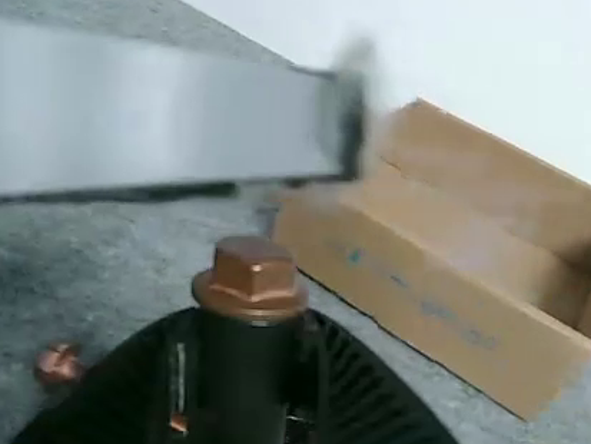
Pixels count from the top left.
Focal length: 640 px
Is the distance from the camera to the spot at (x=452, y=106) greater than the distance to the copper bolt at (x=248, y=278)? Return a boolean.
true
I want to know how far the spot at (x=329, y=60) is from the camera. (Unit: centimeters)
around 52.5 centimeters
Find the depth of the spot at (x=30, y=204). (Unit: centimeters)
around 31.4 centimeters
